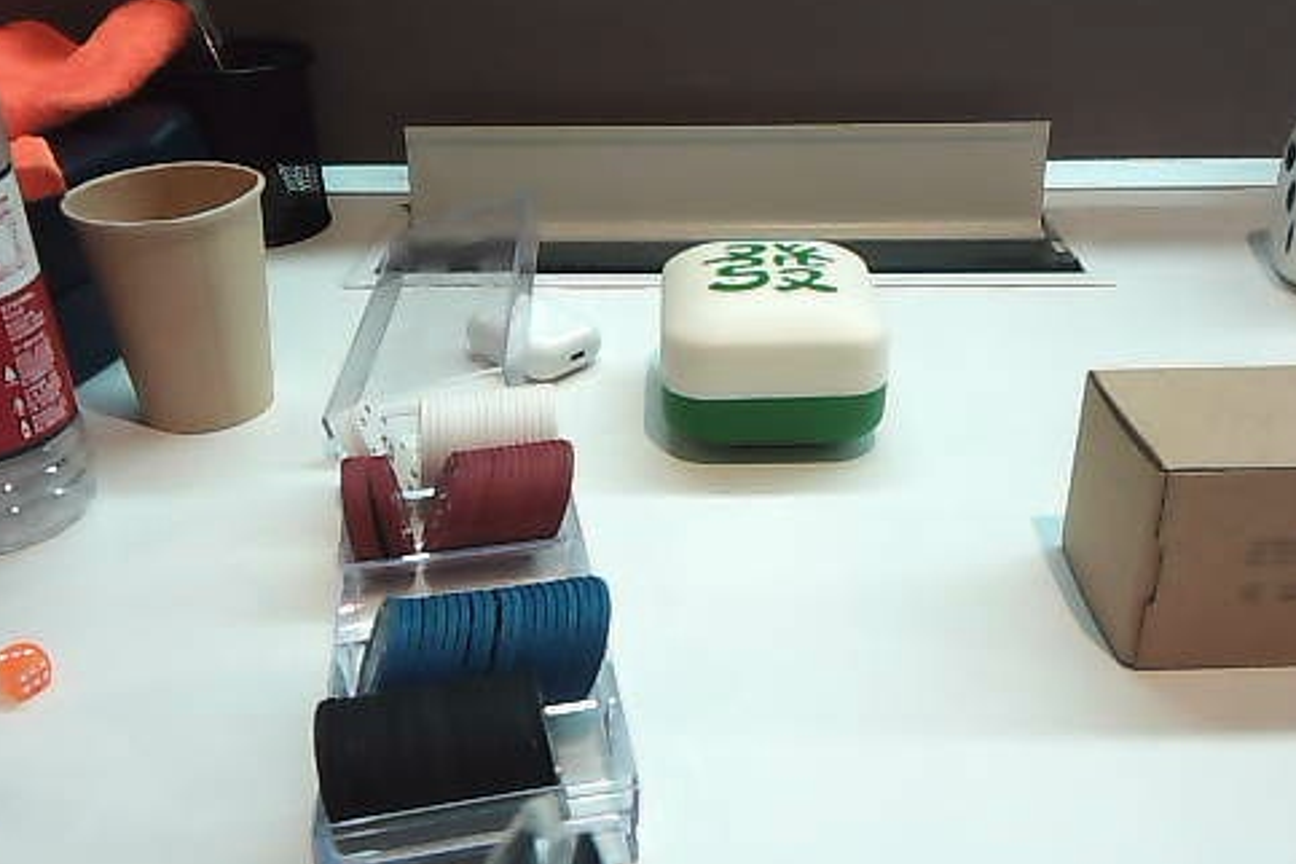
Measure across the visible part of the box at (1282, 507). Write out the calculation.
Physical span ≈ 8.9 cm
Edge pixels: (1280, 369), (1286, 664)
Apparent span = √((1286 - 1280)² + (664 - 369)²) = 295 px
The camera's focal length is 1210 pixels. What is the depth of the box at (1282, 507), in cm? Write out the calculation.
Distance = focal length × physical span / apparent span = 1210 × 8.9 / 295 = 36.5 cm
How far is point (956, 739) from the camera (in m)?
0.333
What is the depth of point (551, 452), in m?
0.398
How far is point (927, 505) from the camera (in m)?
0.437
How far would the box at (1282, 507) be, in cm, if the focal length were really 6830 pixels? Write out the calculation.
Distance = focal length × physical span / apparent span = 6830 × 8.9 / 295 = 206.1 cm
